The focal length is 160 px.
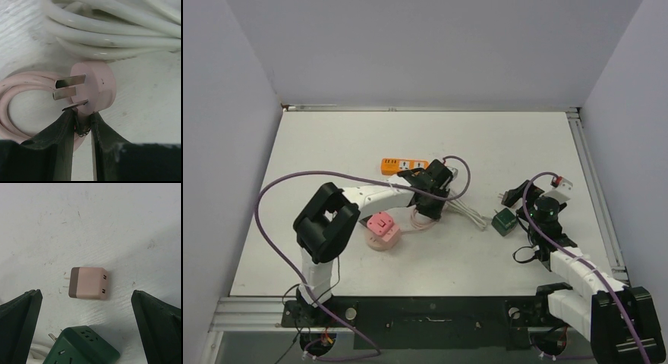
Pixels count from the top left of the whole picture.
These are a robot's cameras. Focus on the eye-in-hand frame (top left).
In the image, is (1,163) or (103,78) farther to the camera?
(103,78)

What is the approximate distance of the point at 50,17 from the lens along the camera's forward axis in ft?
0.405

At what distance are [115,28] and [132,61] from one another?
0.045m

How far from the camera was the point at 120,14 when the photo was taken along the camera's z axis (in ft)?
0.394

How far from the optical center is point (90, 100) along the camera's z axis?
12.2cm

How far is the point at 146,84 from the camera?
0.167 metres

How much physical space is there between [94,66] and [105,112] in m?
0.069

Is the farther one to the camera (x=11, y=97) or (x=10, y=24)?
(x=11, y=97)

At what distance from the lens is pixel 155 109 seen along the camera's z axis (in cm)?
18.4

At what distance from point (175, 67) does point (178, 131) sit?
9.0cm

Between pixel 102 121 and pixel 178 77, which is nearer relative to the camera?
pixel 102 121

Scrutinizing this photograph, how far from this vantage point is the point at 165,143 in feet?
0.694

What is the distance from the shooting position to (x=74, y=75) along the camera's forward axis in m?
0.134

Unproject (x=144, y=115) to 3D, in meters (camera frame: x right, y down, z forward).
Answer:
(0.062, 0.029, 0.185)

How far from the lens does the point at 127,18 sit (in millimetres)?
121

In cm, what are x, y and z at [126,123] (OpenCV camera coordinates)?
(4.1, 3.8, 18.6)

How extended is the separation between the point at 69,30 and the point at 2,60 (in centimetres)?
6.4
